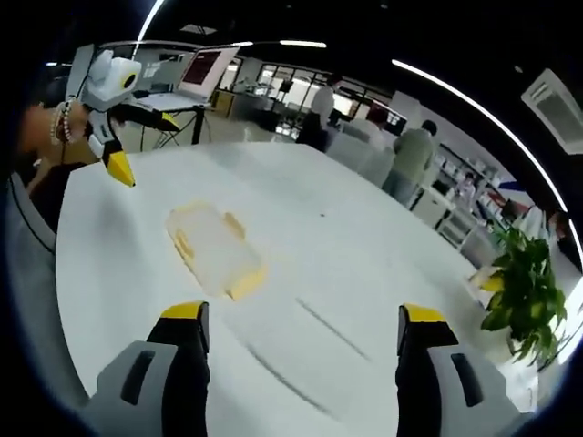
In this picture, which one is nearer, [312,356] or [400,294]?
[312,356]

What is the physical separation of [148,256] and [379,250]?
492 mm

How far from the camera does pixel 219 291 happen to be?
0.233 m

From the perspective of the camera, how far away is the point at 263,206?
430 mm

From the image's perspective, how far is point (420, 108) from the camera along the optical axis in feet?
13.099

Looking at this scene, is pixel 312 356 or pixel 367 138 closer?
pixel 312 356

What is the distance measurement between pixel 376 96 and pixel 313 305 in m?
5.896

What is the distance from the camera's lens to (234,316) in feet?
0.703

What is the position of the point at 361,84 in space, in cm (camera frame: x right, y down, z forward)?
(179.0, -395.8, 429.4)

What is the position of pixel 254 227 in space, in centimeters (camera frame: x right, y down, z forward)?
(-8.4, 1.0, 36.3)

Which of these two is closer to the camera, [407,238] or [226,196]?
[226,196]

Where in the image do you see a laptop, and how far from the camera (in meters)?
[205, 69], 0.501 meters

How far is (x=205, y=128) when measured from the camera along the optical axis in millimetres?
3090

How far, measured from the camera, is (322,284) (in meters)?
0.310

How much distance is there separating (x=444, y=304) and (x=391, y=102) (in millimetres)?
5929

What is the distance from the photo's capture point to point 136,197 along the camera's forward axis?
0.952ft

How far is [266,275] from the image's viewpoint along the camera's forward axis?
285 mm

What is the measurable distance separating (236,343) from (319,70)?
6.279 meters
